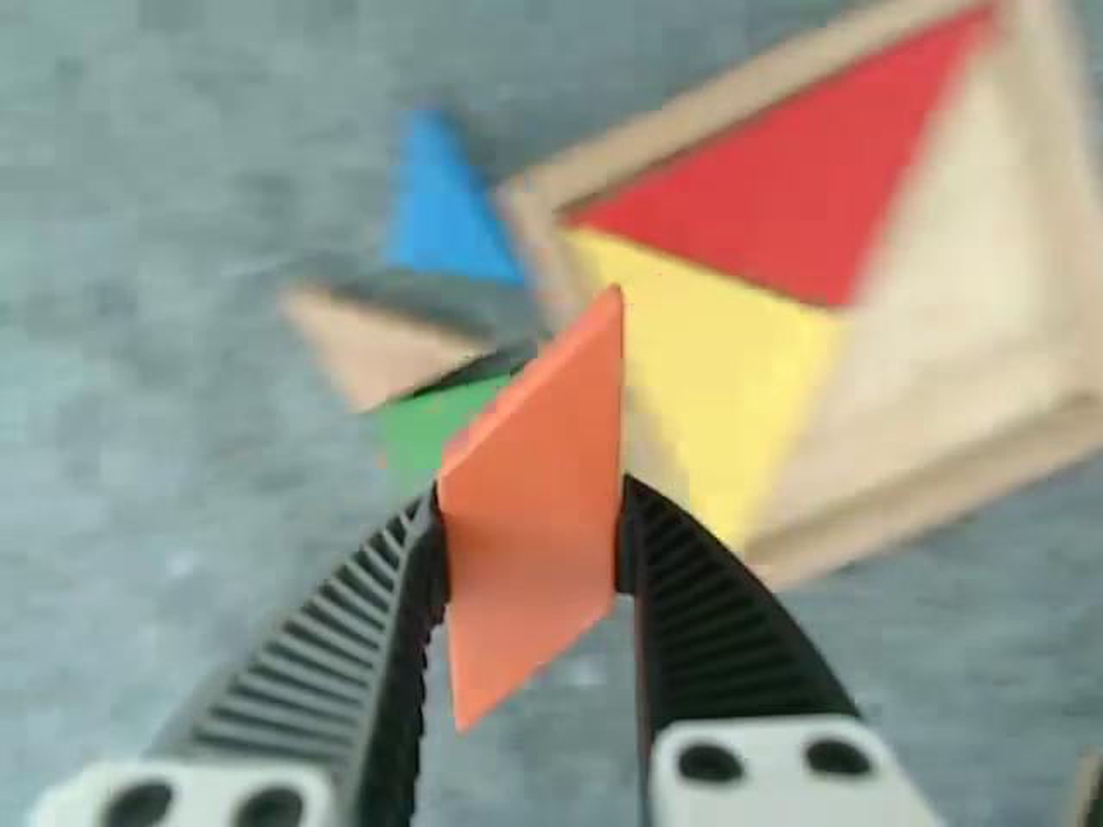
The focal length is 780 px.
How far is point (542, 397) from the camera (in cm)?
11.3
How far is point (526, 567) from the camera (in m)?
0.125
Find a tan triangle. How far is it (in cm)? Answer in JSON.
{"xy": [367, 343], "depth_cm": 18.0}
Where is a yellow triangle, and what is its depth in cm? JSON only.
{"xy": [724, 373], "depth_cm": 17.6}
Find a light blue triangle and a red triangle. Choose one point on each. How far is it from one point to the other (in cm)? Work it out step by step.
Light blue triangle: at (442, 211), depth: about 17.0 cm
Red triangle: at (809, 181), depth: about 16.6 cm
Difference in the image plane: about 7.8 cm
Depth difference = 17.0 - 16.6 = 0.4 cm
Straight-line distance = sqrt(difference in the image plane^2 + depth difference^2) = sqrt(7.8^2 + 0.4^2) = 7.8 cm
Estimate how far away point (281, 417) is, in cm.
18.6
